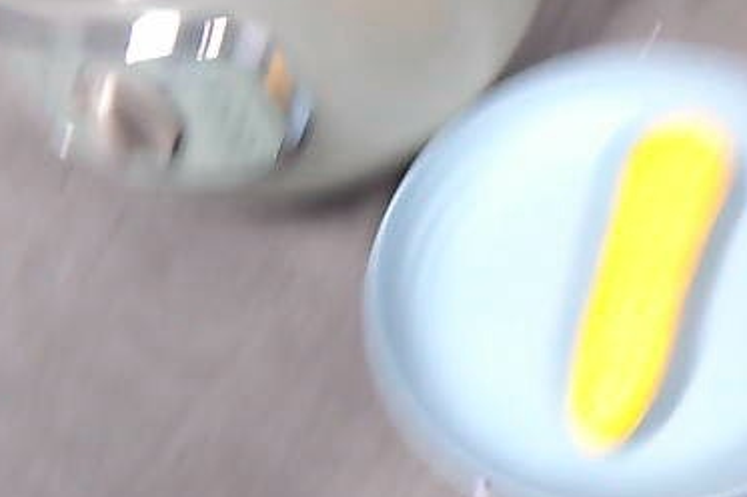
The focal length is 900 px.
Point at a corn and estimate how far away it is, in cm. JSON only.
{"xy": [645, 283], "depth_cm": 32.9}
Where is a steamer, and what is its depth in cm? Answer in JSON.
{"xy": [343, 25], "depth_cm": 32.1}
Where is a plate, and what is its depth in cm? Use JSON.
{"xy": [461, 311], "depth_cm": 37.6}
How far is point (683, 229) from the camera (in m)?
0.338
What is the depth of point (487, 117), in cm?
39.3
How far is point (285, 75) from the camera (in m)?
0.325
